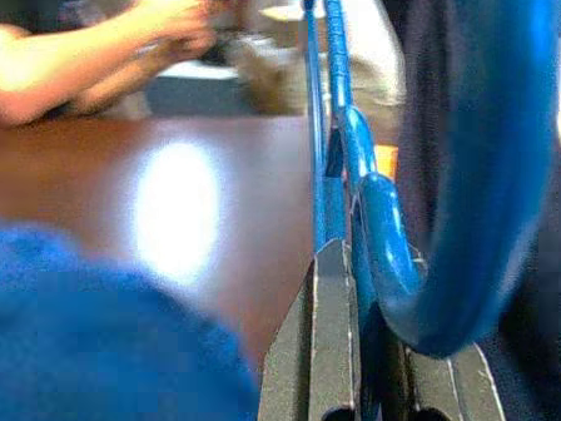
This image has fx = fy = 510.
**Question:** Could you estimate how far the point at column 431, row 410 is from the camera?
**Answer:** Looks like 6.3 cm.

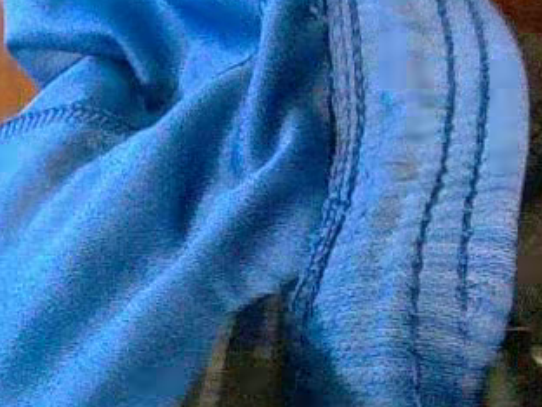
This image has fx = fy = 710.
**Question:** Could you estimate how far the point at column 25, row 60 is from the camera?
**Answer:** Looks like 18.2 cm.

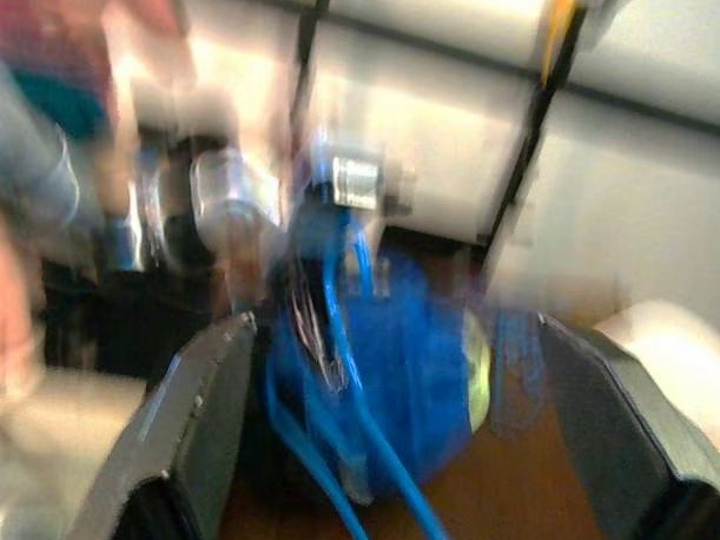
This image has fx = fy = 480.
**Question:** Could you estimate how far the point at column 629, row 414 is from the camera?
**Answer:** Looks like 7.6 cm.

